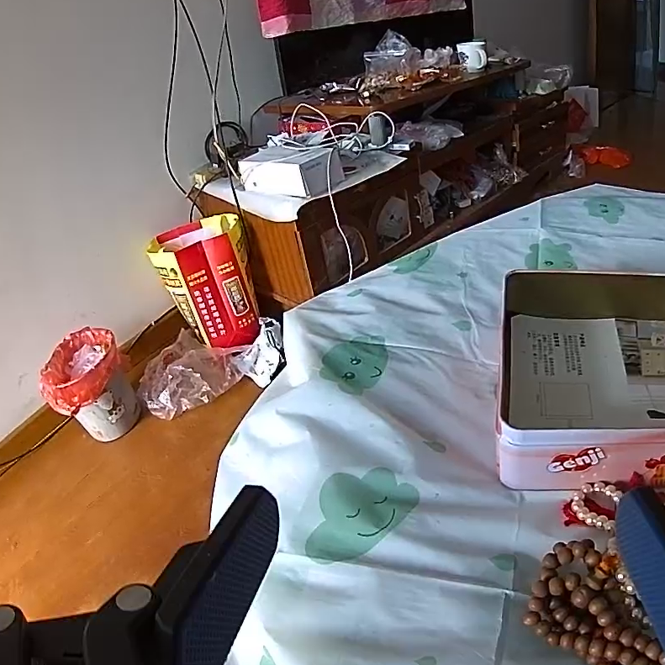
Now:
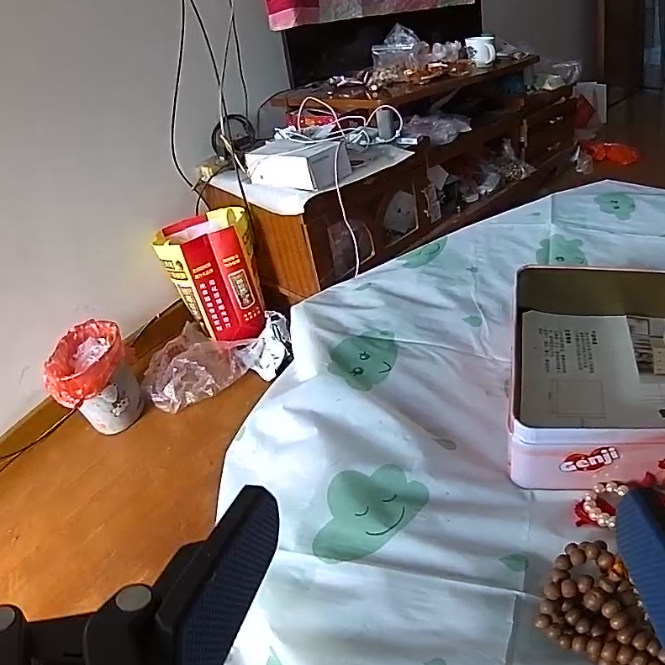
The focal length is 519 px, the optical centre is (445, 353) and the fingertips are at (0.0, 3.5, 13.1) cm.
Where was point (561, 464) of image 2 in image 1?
[548, 465]
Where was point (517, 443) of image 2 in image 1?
[505, 445]
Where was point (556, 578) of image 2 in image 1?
[544, 577]
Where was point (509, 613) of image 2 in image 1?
[498, 611]
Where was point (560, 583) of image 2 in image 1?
[548, 581]
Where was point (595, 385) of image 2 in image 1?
[583, 387]
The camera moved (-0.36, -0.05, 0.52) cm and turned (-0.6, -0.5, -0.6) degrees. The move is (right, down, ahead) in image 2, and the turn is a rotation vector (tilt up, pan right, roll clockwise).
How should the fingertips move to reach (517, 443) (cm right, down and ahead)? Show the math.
Match in image 1: (505, 445)
Lens distortion: small
With the camera's turn undone = (505, 445) rotated by (0.6, 0.5, 0.6) degrees = (509, 440)
Parallax in x = 509 − 517 = -8 px, too small to triangulate
Depth ≈ 25.2 cm
Right of the camera = (x − centre x) × depth / focal length = (517 − 445) × 25.2 / 519 = 3.5 cm
Down from the camera = (y − centre y) × depth / focal length = (443 − 353) × 25.2 / 519 = 4.4 cm
From the fingertips = (right, down, depth) − fingertips = (3.5, 4.4, 25.2) − (0.0, 3.5, 13.1) = (3.5, 0.9, 12.1) cm
Between the fingers? no
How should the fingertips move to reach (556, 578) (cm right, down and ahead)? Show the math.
Match in image 1: (544, 577)
Lens distortion: too large to triangulate
Depth ≈ 20.4 cm
Right of the camera ≈ 4.8 cm
Down from the camera ≈ 9.7 cm
From the fingertips = (right, down, depth) − fingertips = (4.8, 9.7, 20.4) − (0.0, 3.5, 13.1) = (4.8, 6.2, 7.3) cm
Between the fingers? no
